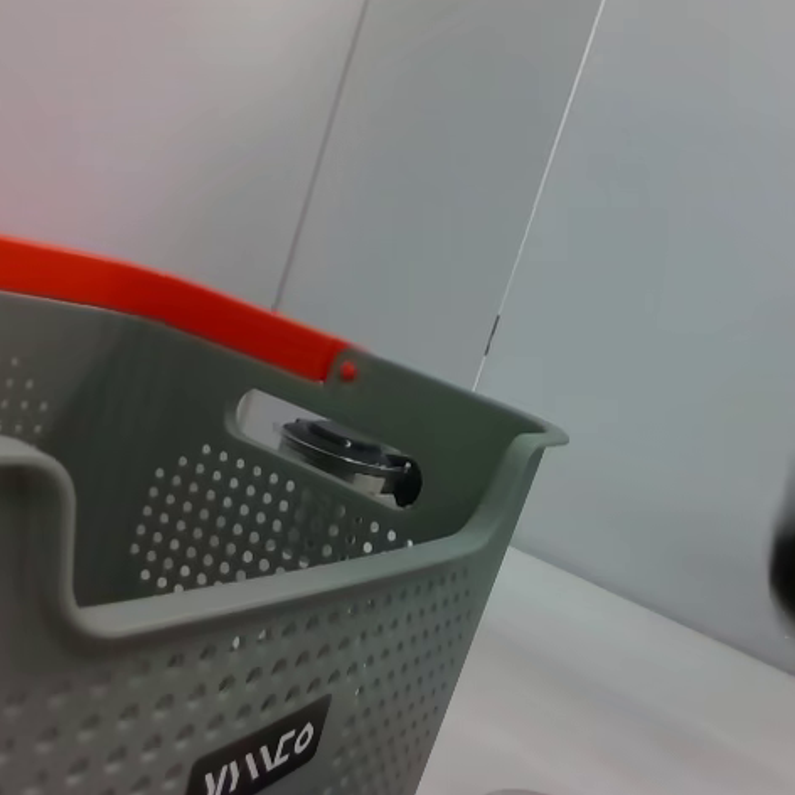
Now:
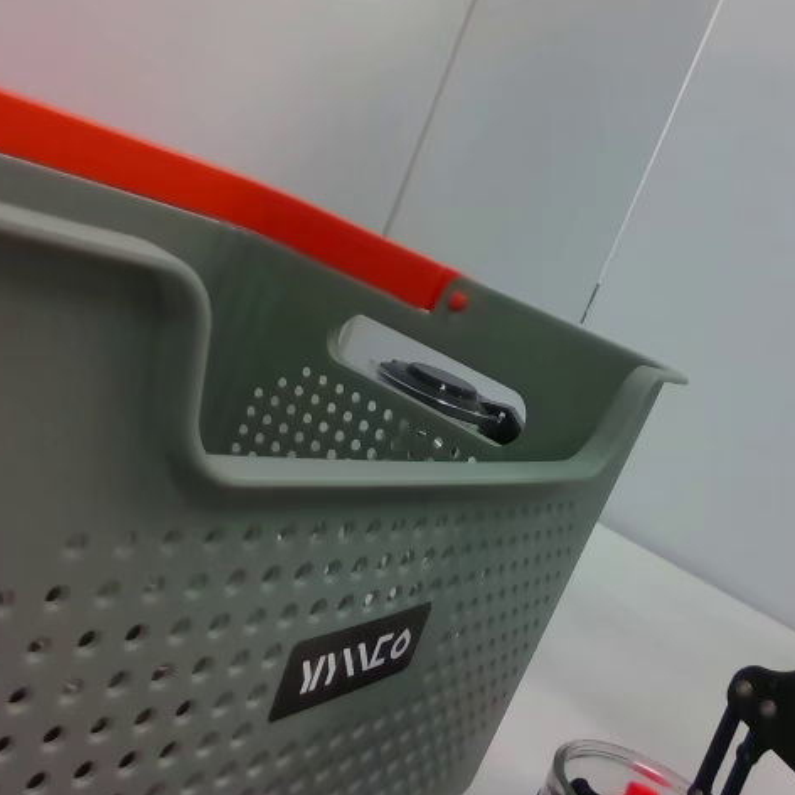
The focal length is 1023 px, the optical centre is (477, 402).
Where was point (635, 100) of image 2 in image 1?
[517, 139]
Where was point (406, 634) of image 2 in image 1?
[309, 727]
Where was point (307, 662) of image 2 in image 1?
[209, 774]
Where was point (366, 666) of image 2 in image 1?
[270, 765]
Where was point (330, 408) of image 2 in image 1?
[233, 483]
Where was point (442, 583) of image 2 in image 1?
[340, 673]
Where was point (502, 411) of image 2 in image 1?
[408, 462]
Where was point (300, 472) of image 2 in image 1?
[181, 608]
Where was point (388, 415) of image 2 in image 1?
[290, 486]
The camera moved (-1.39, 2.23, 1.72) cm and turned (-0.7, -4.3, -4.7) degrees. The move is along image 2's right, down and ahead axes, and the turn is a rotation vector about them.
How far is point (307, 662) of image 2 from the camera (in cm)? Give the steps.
Match in image 1: (209, 774)
Lens distortion: small
Corrected for the turn = (209, 774) rotated by (0.7, 4.3, 4.7) degrees = (262, 734)
Parallax in y = 734 - 662 = 72 px
Pixels from centre = 734 - 402 = 332 px
Depth = (focal length * move down - pixels from centre * move ahead) / parallax = (1023 * 2.23 - 332 * 1.72) / 72 = (2281.29 - 571.04) / 72 = 1710.25 / 72 = 23.8 cm
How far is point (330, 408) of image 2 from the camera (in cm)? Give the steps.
Match in image 1: (233, 483)
Lens distortion: small
Corrected for the turn = (233, 483) rotated by (0.7, 4.3, 4.7) degrees = (308, 452)
Parallax in y = 452 - 408 = 44 px
Pixels from centre = 452 - 402 = 50 px
Depth = (focal length * move down - pixels from centre * move ahead) / parallax = (1023 * 2.23 - 50 * 1.72) / 44 = (2281.29 - 86) / 44 = 2195.29 / 44 = 49.9 cm
